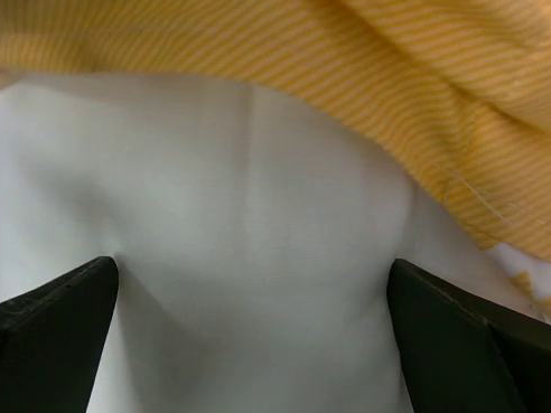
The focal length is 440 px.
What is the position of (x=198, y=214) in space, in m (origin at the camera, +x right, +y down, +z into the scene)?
(-0.024, 0.003, 0.138)

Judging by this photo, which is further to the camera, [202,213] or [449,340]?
[202,213]

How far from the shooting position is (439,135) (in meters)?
0.122

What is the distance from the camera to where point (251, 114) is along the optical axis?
0.430 feet

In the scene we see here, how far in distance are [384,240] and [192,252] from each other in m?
0.059

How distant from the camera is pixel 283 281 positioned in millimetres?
135

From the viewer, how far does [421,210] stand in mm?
136

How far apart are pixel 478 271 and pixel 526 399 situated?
0.214 ft

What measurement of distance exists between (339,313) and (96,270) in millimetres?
75

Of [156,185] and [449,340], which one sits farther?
[156,185]

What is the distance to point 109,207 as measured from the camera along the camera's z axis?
14.7 centimetres

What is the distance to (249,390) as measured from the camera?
5.64 inches

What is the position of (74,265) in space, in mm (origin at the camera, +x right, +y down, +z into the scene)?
(-72, 21, 155)

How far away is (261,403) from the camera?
143 millimetres

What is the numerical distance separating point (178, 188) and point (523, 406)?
10.3 centimetres

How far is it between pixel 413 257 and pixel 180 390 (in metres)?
0.088

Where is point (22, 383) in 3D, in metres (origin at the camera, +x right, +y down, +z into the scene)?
(-0.052, 0.037, 0.089)

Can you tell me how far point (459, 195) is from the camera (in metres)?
0.125

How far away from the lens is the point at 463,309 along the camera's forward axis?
97 mm

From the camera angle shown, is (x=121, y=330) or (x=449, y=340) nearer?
(x=449, y=340)

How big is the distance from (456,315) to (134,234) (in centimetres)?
9.9
